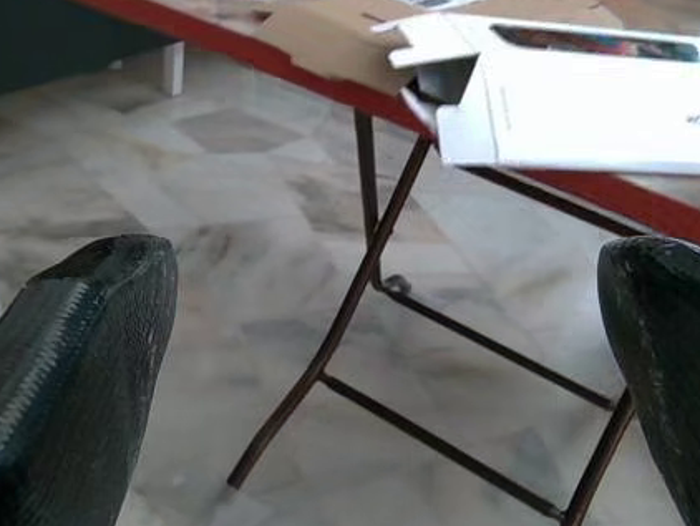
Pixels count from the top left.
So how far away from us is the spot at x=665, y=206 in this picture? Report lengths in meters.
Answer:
Around 0.294 meters
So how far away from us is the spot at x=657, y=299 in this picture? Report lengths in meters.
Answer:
Around 0.083 meters
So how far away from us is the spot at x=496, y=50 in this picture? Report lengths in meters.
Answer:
Around 0.309 meters
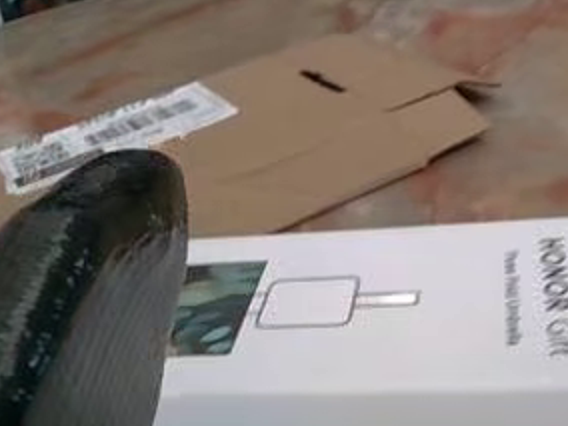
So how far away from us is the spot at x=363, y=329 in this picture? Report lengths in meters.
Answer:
Around 0.168 meters
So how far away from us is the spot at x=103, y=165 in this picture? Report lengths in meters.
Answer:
Around 0.090 meters
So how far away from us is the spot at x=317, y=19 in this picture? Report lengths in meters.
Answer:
Around 0.503 meters
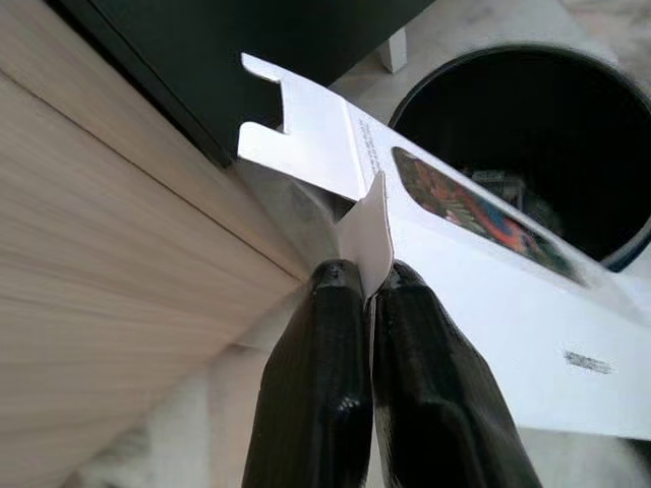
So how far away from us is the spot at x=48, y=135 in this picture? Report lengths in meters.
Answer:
Around 0.217 meters
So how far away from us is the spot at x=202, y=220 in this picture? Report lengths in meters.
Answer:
Around 0.354 meters
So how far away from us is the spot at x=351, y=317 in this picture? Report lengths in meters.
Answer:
Around 0.068 meters
